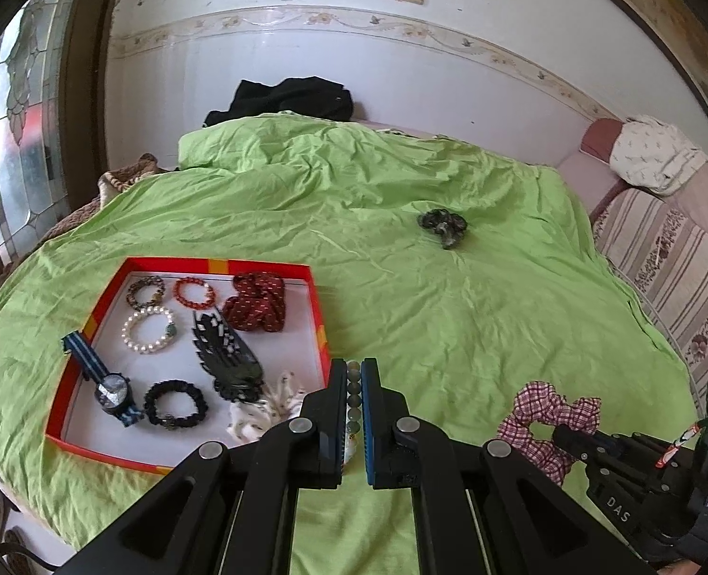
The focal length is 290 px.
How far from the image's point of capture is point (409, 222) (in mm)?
591

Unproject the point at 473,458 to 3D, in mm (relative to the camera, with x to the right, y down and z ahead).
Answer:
(33, 48, 66)

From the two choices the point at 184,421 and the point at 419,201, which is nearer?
the point at 184,421

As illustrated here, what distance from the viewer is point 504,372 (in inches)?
12.55

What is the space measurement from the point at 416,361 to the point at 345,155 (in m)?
0.48

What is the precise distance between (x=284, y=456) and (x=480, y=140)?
1.06m

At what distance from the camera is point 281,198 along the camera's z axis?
0.57 m

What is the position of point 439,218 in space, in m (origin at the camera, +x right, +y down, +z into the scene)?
(0.168, -0.135, 0.545)

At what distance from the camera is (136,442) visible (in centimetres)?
16.7

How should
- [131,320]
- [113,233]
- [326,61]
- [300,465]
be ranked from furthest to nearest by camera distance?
[326,61] → [113,233] → [131,320] → [300,465]

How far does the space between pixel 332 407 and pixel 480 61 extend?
1057 millimetres

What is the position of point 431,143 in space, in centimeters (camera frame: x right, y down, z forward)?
(18.3, -34.3, 61.9)

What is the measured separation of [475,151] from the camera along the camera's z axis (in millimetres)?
655

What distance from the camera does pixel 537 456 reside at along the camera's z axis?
0.506 ft

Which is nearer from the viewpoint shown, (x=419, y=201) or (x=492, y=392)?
(x=492, y=392)

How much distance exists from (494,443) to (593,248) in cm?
87.2

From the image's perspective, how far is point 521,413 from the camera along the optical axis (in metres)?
0.18

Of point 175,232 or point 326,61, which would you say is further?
point 326,61

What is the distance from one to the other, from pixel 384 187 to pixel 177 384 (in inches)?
21.66

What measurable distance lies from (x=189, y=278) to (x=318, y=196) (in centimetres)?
36.1

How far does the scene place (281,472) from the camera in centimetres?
6.0

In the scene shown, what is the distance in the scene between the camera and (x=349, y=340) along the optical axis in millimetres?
327

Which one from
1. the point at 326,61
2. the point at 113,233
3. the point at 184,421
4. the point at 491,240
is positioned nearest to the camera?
the point at 184,421
